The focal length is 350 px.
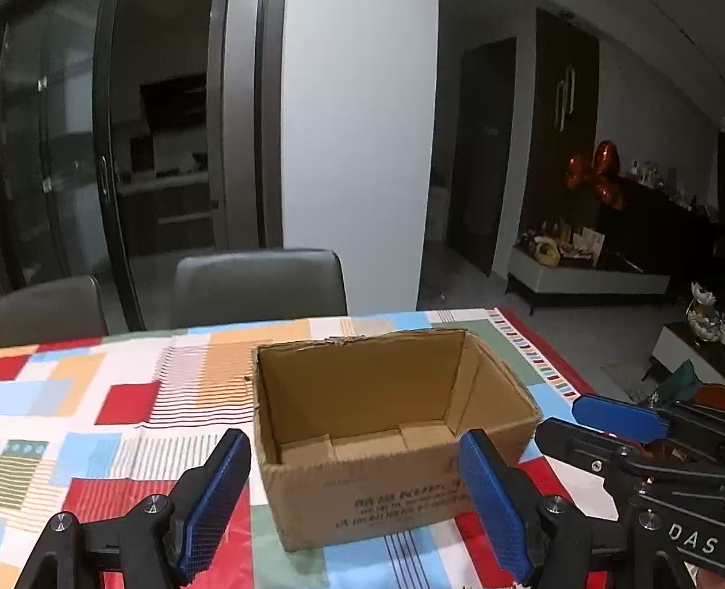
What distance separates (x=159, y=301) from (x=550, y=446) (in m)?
2.626

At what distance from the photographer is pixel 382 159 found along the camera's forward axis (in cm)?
132.0

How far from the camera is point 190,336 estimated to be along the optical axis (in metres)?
0.607

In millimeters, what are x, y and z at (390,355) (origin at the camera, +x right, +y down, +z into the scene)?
(30, 64, 367)

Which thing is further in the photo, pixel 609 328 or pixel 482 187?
pixel 482 187

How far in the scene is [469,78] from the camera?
283.3cm

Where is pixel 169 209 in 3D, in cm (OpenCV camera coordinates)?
(-180.4, -86.2, 292.9)

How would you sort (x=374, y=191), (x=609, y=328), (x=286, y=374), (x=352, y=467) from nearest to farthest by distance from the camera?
(x=352, y=467)
(x=286, y=374)
(x=374, y=191)
(x=609, y=328)

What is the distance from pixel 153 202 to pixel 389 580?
3.487 m

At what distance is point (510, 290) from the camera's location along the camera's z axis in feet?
8.624

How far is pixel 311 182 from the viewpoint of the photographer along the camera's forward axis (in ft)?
4.274

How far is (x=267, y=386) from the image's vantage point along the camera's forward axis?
1.128ft

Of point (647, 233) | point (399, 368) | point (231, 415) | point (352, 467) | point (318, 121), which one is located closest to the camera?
point (352, 467)

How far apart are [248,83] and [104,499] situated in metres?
1.414

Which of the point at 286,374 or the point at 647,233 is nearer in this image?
the point at 286,374

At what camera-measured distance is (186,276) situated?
687mm

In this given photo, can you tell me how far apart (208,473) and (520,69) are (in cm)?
296.1

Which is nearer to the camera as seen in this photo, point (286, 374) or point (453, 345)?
point (286, 374)

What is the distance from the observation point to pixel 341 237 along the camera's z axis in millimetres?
1430

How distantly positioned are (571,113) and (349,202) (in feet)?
6.569

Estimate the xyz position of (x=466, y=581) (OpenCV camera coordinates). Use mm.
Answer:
(103, 268, 243)

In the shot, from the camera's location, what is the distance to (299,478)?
211 mm

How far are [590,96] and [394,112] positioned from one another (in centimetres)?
199.0
